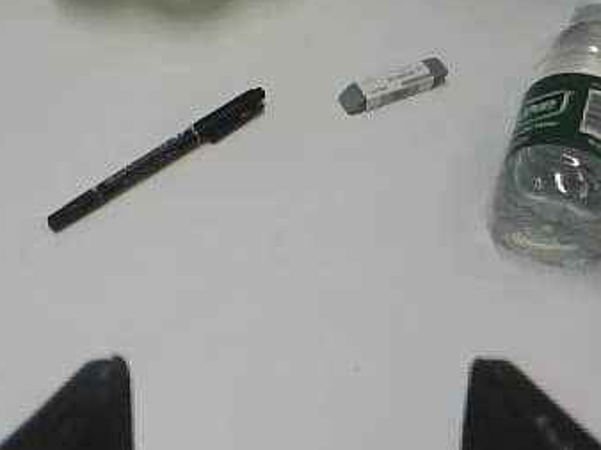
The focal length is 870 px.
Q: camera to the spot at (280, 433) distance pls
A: 15.1 in.
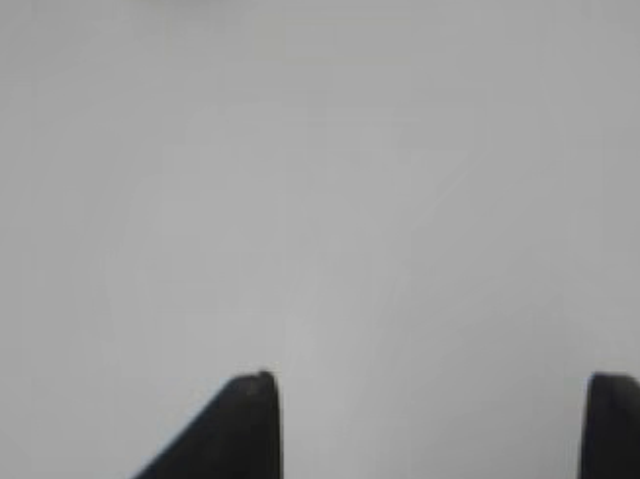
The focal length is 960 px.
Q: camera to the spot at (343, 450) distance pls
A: 13.6 in.
